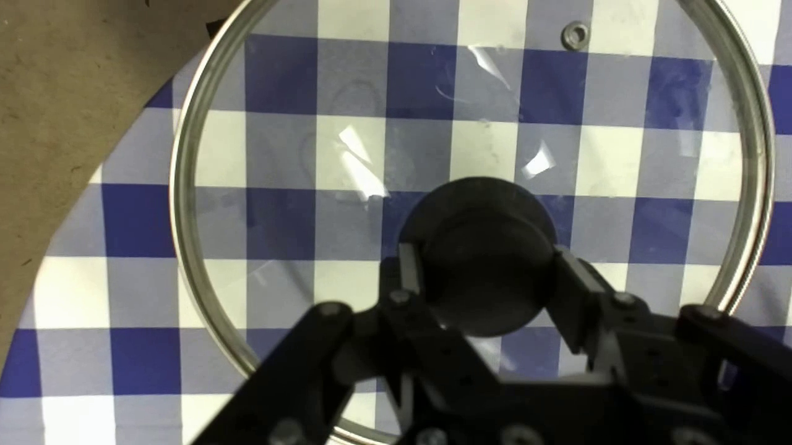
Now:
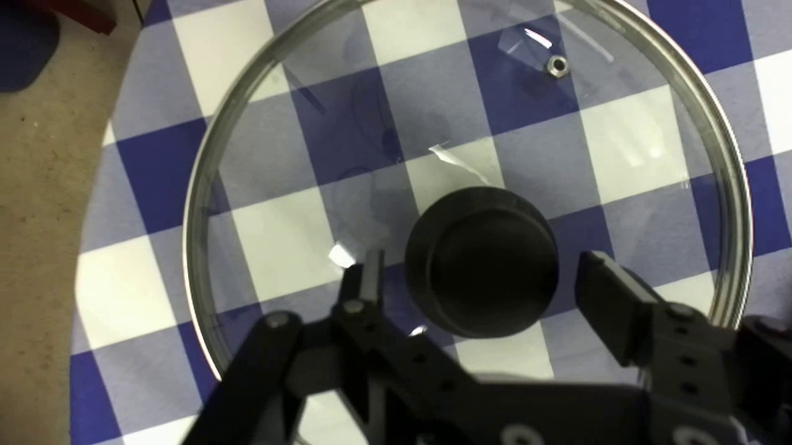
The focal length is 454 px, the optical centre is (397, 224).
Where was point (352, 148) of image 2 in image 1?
[281, 240]
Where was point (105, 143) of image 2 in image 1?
[93, 181]
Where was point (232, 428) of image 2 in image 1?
on the gripper
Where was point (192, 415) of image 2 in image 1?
[102, 396]
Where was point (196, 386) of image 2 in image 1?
[112, 376]
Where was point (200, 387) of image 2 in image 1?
[115, 377]
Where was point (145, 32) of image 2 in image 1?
[149, 111]
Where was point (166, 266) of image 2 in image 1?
[114, 284]
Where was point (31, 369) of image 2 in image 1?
out of view
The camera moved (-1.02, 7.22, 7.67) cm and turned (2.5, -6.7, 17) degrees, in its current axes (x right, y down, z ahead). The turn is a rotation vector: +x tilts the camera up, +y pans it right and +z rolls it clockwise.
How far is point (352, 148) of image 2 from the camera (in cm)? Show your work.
Same point in image 1: (281, 240)
Lens distortion: small
With the camera's turn undone = (281, 240) rotated by (-2.5, 6.7, -17) degrees = (347, 284)
Parallax in y = 284 - 148 = 136 px
Pixels from centre = 284 - 224 = 60 px
Depth = (focal length · move down - pixels from centre · move ahead) / parallax = (454 · 7.22 - 60 · 7.67) / 136 = (3277.88 - 460.2) / 136 = 2817.68 / 136 = 20.7 cm
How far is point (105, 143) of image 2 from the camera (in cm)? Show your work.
Same point in image 1: (93, 181)
Lens distortion: small
With the camera's turn undone = (93, 181) rotated by (-2.5, 6.7, -17) degrees = (167, 280)
Parallax in y = 280 - 143 = 137 px
Pixels from centre = 280 - 224 = 56 px
Depth = (focal length · move down - pixels from centre · move ahead) / parallax = (454 · 7.22 - 56 · 7.67) / 137 = (3277.88 - 429.52) / 137 = 2848.36 / 137 = 20.8 cm
